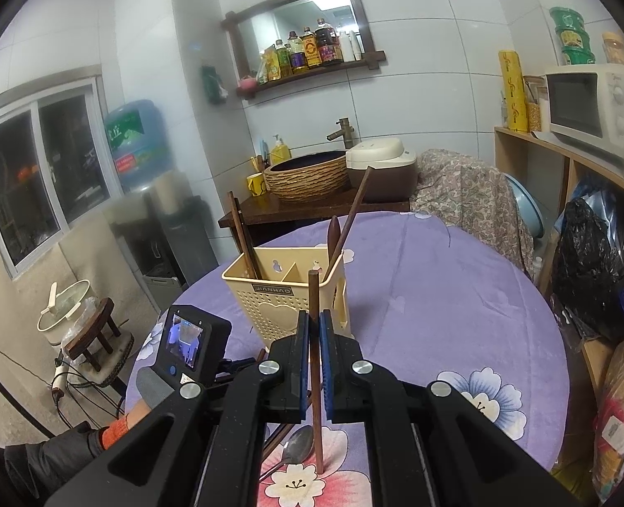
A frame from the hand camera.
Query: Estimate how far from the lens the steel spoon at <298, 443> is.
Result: approx. 22.2 cm
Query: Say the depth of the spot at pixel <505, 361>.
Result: approx. 24.3 cm
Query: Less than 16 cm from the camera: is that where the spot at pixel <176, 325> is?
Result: no
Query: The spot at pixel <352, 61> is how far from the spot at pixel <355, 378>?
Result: approx. 119.8 cm
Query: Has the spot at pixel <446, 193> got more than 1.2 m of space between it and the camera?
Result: no
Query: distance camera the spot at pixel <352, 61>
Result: approx. 87.2 cm
